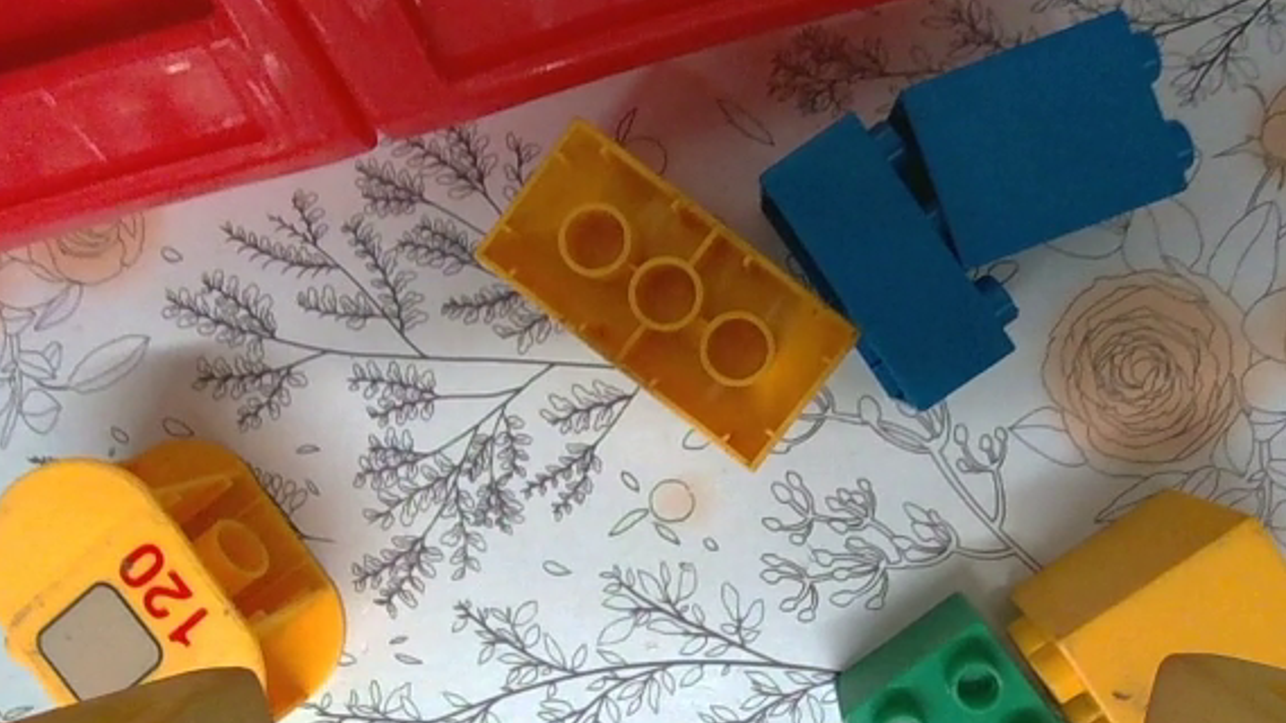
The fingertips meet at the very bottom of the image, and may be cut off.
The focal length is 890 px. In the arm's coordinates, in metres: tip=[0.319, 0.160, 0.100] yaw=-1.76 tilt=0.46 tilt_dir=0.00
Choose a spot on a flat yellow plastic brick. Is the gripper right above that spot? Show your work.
Flat yellow plastic brick: pixel (661, 315)
Where the gripper would land: (746, 554)
Error right in the image ≈ -0.014 m
Error up in the image ≈ 0.047 m
Image right, in the arm's axes = (cos(yaw), sin(yaw)) = (cos(-1.76), sin(-1.76)) = (-0.188, -0.982)
Image up, in the arm's axes = (-sin(yaw), cos(yaw)) = (0.982, -0.188)
Move = error right × image right + error up × image up = -0.014 × (-0.188, -0.982) + 0.047 × (0.982, -0.188) = (0.049, 0.005) m
Goal = tip + move = (0.319, 0.160) + (0.049, 0.005) = (0.368, 0.165) m
Distance to move = √(0.049² + 0.005²) = 0.049 m
Lined up (within 0.02 m)? 0.049 ≥ 0.02, so no
